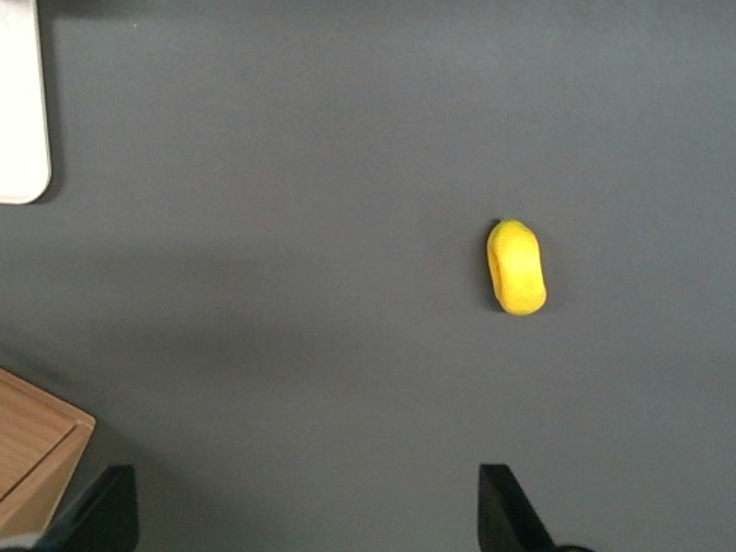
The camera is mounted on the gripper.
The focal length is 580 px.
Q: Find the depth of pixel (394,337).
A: about 56.7 cm
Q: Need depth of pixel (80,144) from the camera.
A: about 51.6 cm
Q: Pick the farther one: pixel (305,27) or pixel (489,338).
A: pixel (489,338)
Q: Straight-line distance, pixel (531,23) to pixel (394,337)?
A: about 30.1 cm
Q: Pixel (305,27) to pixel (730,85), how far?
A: about 35.9 cm
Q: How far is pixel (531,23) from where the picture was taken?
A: about 48.4 cm
